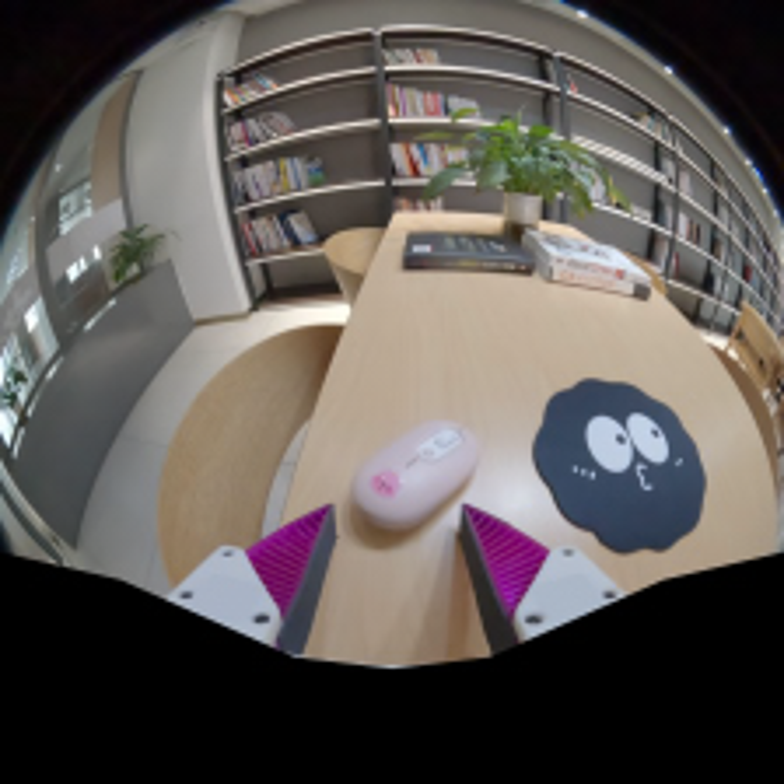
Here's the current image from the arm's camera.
the depth at the small pale oval computer mouse?
18.7 cm.
How far is the leafy green potted plant located at (x=533, y=166) from where the picture was taken?
43.6 cm.
How wide is the small pale oval computer mouse, so I know how far to open the claw?
5.1 cm.
